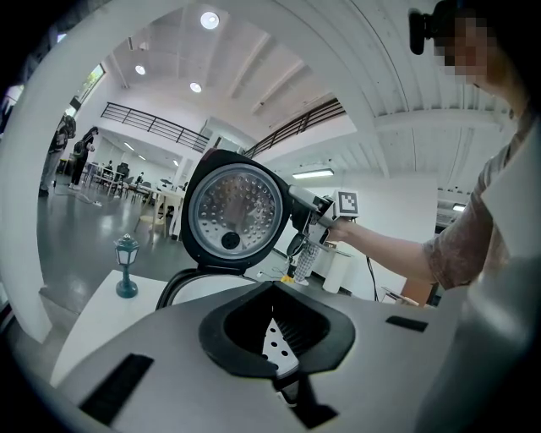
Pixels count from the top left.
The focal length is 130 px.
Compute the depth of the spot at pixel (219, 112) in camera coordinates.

I'd say 507.7 centimeters.

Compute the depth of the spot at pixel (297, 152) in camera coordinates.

I'd say 245.8 centimeters.

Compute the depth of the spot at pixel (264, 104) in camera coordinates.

I'd say 507.6 centimeters.

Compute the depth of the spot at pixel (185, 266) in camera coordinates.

I'd say 137.5 centimeters.

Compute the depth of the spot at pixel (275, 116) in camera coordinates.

I'd say 566.7 centimeters.

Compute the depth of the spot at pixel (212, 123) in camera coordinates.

I'd say 553.6 centimeters.

